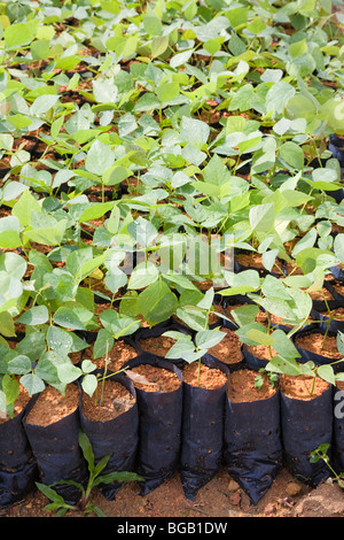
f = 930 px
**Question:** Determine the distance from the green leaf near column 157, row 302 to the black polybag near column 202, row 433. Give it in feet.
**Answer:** 0.6 feet

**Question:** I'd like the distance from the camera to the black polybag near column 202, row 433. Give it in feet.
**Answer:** 4.0 feet

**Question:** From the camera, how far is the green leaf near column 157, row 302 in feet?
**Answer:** 4.1 feet

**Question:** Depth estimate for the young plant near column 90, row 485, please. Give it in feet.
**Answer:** 3.9 feet

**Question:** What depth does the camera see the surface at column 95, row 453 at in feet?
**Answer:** 4.0 feet

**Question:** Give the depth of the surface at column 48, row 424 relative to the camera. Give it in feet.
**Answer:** 3.8 feet

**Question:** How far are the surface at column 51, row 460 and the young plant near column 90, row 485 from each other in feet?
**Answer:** 0.2 feet

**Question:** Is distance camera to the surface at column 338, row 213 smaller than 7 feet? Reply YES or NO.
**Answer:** YES

